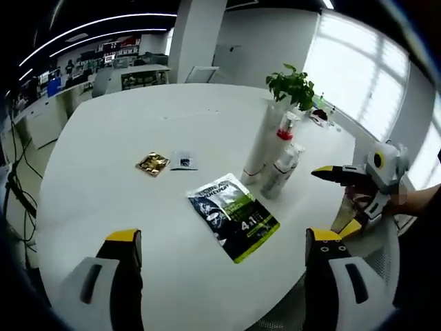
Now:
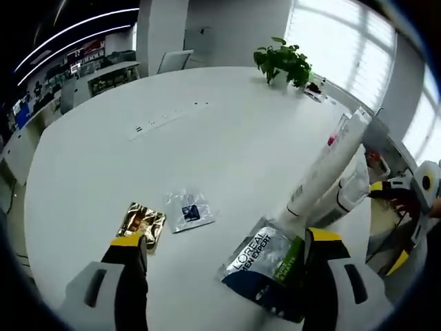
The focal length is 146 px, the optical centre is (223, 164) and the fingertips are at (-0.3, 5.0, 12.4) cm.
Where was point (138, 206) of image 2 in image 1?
[155, 154]
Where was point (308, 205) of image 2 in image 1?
[256, 167]
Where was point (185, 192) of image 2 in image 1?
[186, 152]
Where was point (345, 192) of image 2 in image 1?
[279, 157]
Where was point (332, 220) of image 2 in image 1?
[274, 181]
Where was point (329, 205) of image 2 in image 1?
[270, 168]
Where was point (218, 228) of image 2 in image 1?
[198, 174]
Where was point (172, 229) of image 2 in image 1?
[171, 167]
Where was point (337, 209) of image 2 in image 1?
[275, 171]
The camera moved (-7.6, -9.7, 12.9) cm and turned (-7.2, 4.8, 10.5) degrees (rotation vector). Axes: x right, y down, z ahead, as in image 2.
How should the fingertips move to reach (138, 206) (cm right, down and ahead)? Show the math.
Match in image 1: (155, 154)
Lens distortion: too large to triangulate
Depth ≈ 18.8 cm
Right of the camera ≈ -12.9 cm
Down from the camera ≈ 6.3 cm
Offset = (right, down, depth) - fingertips = (-12.9, 6.3, 18.8) - (-0.3, 5.0, 12.4) = (-12.6, 1.3, 6.4) cm
Between the fingers? no
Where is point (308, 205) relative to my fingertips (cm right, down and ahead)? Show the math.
Match in image 1: (256, 167)
Lens distortion: too large to triangulate
Depth ≈ 15.8 cm
Right of the camera ≈ 10.8 cm
Down from the camera ≈ 5.2 cm
Offset = (right, down, depth) - fingertips = (10.8, 5.2, 15.8) - (-0.3, 5.0, 12.4) = (11.1, 0.2, 3.4) cm
Between the fingers? no
